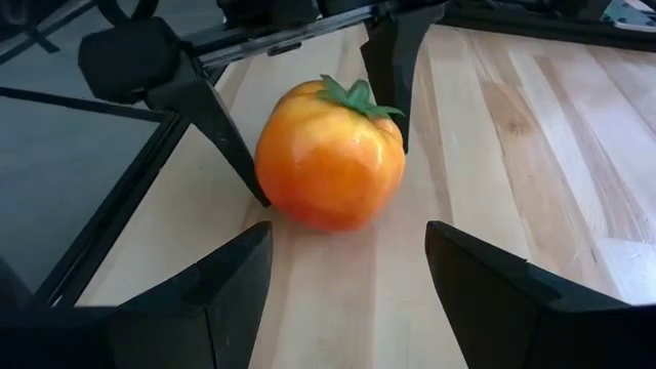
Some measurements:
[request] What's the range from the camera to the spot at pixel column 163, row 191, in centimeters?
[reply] Depth: 20.2 cm.
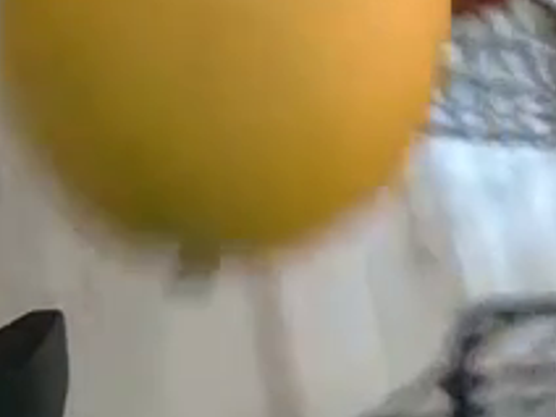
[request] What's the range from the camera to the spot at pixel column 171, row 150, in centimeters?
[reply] Depth: 8.9 cm.
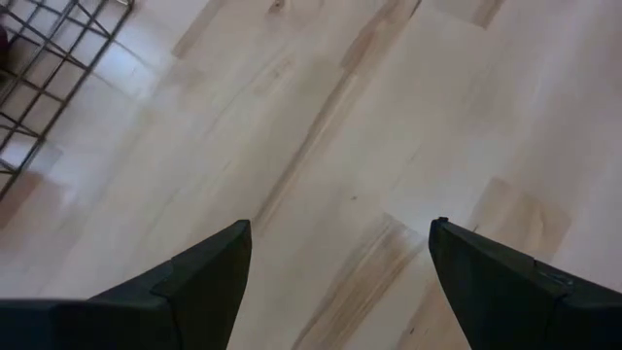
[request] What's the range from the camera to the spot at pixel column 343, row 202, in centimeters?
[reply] Depth: 17.9 cm.
